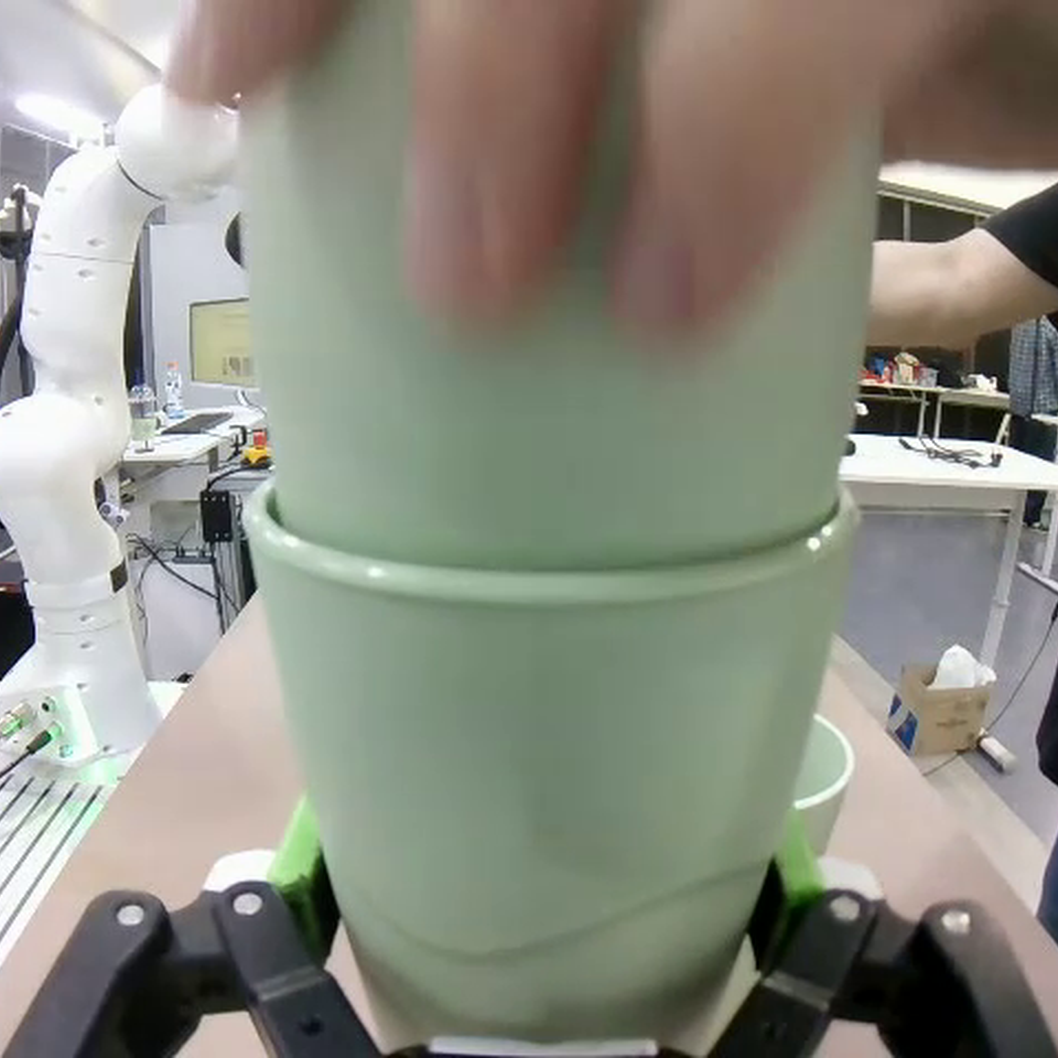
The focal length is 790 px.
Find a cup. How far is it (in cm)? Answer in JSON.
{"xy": [552, 759], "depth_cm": 8.4}
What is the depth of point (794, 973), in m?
0.086
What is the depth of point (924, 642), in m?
2.924
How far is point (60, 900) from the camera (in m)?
0.405
